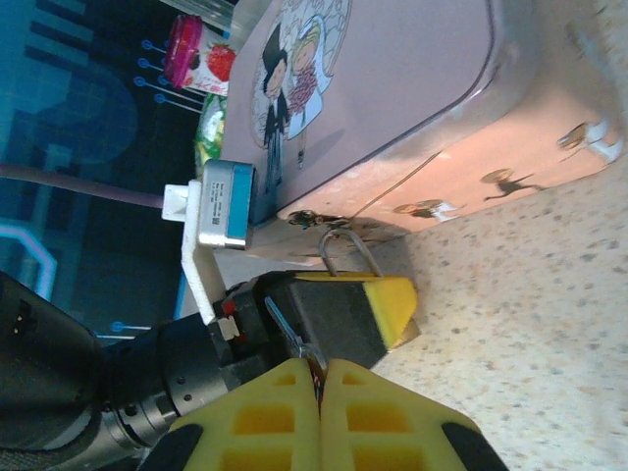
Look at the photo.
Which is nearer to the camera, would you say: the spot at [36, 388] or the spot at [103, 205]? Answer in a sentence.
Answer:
Of the spot at [103, 205] and the spot at [36, 388], the one nearer the lens is the spot at [36, 388].
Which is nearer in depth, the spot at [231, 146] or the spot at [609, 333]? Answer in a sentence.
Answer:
Out of the spot at [231, 146] and the spot at [609, 333], closest to the camera is the spot at [609, 333].
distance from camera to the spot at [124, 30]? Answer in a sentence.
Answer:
The picture puts the spot at [124, 30] at a depth of 697 millimeters.
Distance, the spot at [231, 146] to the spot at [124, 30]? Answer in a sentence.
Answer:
The direct distance between the spot at [231, 146] and the spot at [124, 30] works out to 582 millimeters.
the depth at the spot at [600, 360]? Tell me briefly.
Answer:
The depth of the spot at [600, 360] is 144 millimeters.
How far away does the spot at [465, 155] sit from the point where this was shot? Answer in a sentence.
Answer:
From where the picture was taken, the spot at [465, 155] is about 141 millimeters away.
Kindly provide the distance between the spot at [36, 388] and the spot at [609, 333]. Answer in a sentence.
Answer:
The vector from the spot at [36, 388] to the spot at [609, 333] has a length of 210 millimeters.
